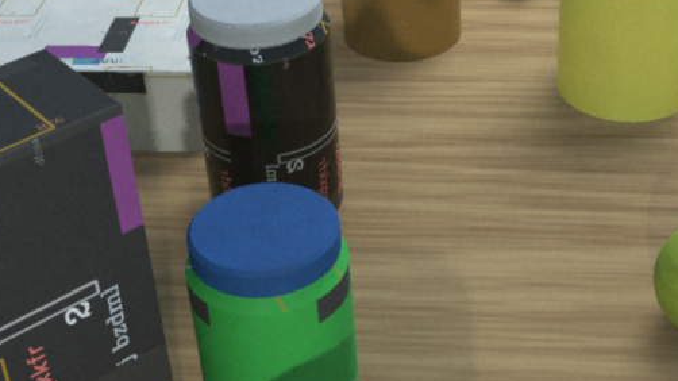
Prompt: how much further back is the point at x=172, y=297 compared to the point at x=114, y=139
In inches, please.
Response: 8.8 in.

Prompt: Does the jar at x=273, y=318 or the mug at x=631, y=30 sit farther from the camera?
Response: The mug.

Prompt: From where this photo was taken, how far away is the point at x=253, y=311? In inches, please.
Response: 22.3 in.

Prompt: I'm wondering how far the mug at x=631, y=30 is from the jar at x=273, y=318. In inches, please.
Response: 13.4 in.

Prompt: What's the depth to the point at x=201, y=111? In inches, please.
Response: 28.5 in.

